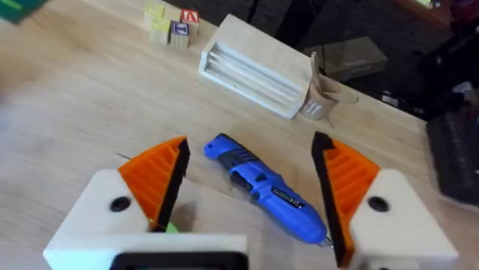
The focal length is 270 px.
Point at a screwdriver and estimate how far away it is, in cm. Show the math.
Location: (266, 187)
Opposite edges: (214, 139), (325, 245)
Apparent size = sqrt((325 - 214)^2 + (245 - 139)^2) = 153 px
Physical size: about 22.4 cm
Depth = focal length * physical size / apparent size = 270 * 22.4 / 153 = 39.5 cm
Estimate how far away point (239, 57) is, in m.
0.475
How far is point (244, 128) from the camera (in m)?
0.467
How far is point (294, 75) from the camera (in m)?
0.487
